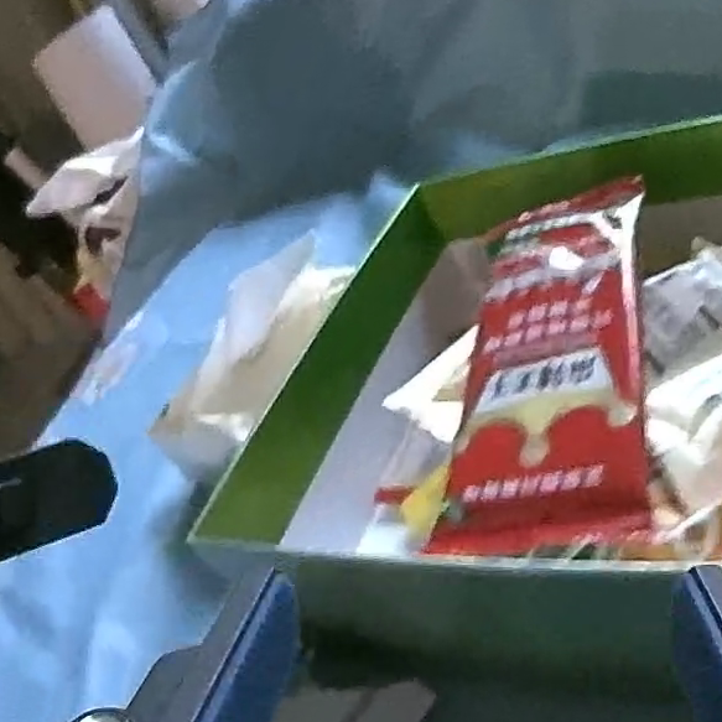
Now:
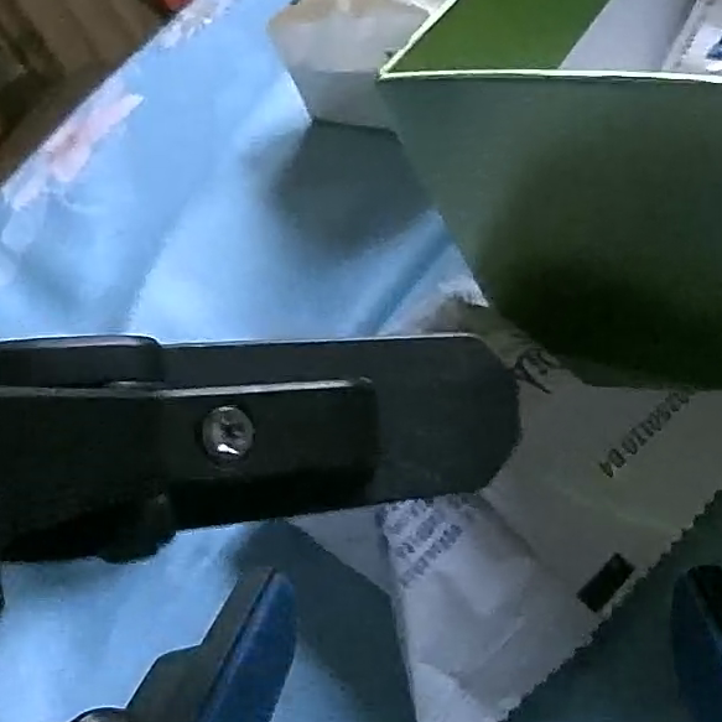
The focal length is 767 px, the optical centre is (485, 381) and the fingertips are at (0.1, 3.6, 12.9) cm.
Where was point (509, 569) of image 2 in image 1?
out of view
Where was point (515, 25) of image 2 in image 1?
[276, 475]
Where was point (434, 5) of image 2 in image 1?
[239, 438]
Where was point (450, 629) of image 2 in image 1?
out of view
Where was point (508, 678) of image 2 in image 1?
out of view
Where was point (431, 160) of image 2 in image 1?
[231, 575]
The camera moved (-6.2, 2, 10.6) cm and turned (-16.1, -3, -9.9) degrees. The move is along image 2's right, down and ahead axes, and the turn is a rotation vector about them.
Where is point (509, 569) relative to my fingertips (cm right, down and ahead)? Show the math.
Same point in image 1: out of view, so can't triangulate
Depth by eye ≈ 11.4 cm
Right of the camera = (x − centre x) × depth ÷ focal length = (509 − 485) × 11.4 ÷ 767 = 0.4 cm
Down from the camera = (y − centre y) × depth ÷ focal length = (569 − 381) × 11.4 ÷ 767 = 2.8 cm
From the fingertips = (right, down, depth) − fingertips = (0.4, 2.8, 11.4) − (0.1, 3.6, 12.9) = (0.3, -0.8, -1.5) cm
Would closing now pinch that exact spot? maybe
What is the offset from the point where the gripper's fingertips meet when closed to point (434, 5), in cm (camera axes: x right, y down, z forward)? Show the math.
Same point in image 1: (239, 438)
Lens distortion: too large to triangulate
Depth by eye ≈ 18.6 cm
Right of the camera ≈ -1.4 cm
Down from the camera ≈ -10.0 cm
From the fingertips = (right, down, depth) − fingertips = (-1.4, -10.0, 18.6) − (0.1, 3.6, 12.9) = (-1.5, -13.6, 5.7) cm
Would closing now pinch that exact spot? no
